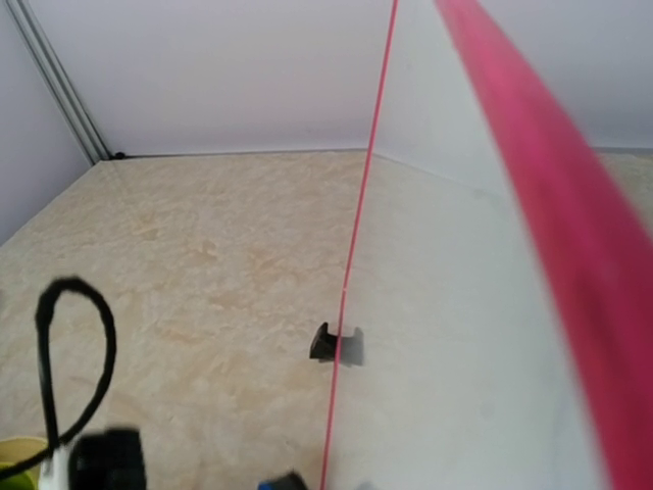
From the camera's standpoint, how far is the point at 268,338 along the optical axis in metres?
0.422

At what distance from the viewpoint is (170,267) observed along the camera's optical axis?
537mm

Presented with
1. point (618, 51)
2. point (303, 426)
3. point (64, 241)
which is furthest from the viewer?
point (64, 241)

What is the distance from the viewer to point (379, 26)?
57.4 cm

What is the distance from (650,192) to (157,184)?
1.984ft

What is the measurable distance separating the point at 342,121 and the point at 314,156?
0.269 feet

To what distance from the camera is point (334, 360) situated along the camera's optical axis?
1.276 feet

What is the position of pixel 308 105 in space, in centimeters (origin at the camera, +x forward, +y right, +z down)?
(69.2, -1.8, -18.9)

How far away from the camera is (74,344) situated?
18.94 inches

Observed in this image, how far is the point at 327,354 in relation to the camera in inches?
15.49

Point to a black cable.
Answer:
[77,357]

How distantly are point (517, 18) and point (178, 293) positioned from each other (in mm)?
451

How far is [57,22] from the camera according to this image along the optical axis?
773 millimetres

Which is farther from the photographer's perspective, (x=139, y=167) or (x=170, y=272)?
(x=139, y=167)

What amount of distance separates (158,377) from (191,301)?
3.46 inches

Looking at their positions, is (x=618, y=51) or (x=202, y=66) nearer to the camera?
(x=618, y=51)

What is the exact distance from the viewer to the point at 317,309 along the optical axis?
1.417 feet

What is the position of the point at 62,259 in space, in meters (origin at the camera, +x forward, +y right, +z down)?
(0.615, -0.326, 0.018)
